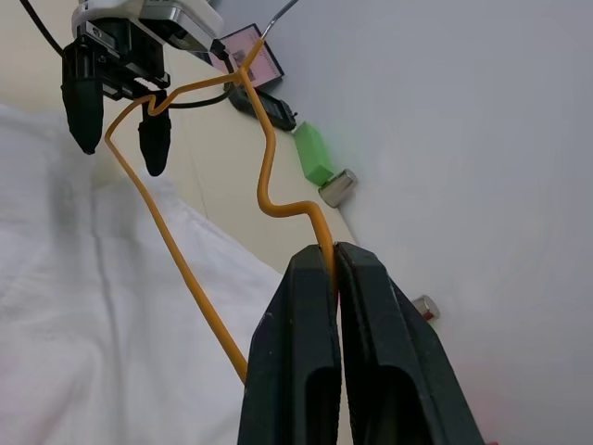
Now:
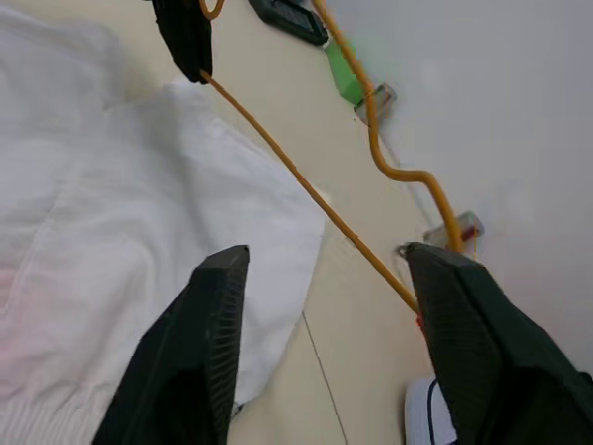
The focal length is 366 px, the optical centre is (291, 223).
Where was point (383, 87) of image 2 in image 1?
[345, 172]
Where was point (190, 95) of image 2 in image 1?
[158, 181]
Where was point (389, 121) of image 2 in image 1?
[351, 204]
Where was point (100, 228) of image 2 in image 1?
[48, 325]
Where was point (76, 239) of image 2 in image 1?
[19, 338]
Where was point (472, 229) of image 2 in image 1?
[428, 312]
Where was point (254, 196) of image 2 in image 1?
[214, 283]
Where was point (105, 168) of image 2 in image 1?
[61, 258]
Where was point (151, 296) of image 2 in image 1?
[94, 400]
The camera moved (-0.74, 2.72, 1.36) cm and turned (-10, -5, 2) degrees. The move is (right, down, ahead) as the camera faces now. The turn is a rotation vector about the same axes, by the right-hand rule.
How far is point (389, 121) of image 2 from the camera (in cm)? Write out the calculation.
Same point in image 1: (351, 204)
Lens distortion: small
Corrected for the turn = (351, 204) rotated by (10, 5, -2) degrees = (385, 135)
Disparity in y = 135 - 121 = 14 px
Pixels from centre = 135 - 223 = -88 px
Depth = (focal length × move down - pixels from centre × move ahead) / disparity = (366 × 2.72 - (-88) × 1.36) / 14 = (995.52 - (-119.68)) / 14 = 1115.2 / 14 = 79.7 cm
